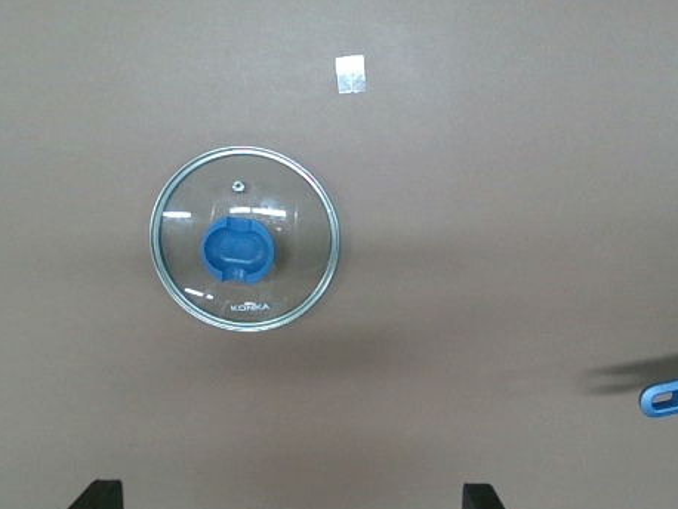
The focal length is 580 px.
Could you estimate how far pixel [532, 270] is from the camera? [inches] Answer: It's 21.5 in away.
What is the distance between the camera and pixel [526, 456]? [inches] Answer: Close to 23.0 in.
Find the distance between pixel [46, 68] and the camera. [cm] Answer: Depth: 49.5 cm.
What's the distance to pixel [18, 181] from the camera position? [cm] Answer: 51.2 cm.
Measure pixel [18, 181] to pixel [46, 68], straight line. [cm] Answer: Just about 10.2 cm.
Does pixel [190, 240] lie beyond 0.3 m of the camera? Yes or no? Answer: yes
